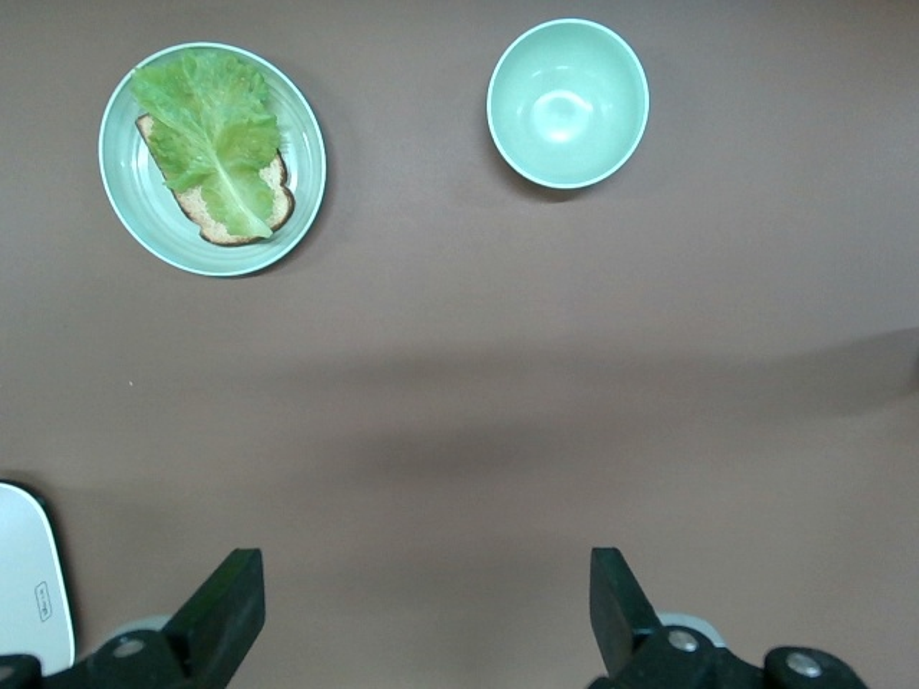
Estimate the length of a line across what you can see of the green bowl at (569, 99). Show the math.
Physical span ≈ 13.4 cm
Edges: (487, 103), (648, 103)
Apparent span = 648 − 487 = 161 px
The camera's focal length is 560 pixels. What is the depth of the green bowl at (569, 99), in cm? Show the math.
Depth = focal length × physical span ÷ apparent span = 560 × 13.4 ÷ 161 = 46.6 cm
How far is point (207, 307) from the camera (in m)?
0.538
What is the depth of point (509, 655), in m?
0.609
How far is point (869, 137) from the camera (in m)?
0.522
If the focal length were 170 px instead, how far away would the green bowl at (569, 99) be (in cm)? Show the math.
Depth = focal length × physical span ÷ apparent span = 170 × 13.4 ÷ 161 = 14.1 cm
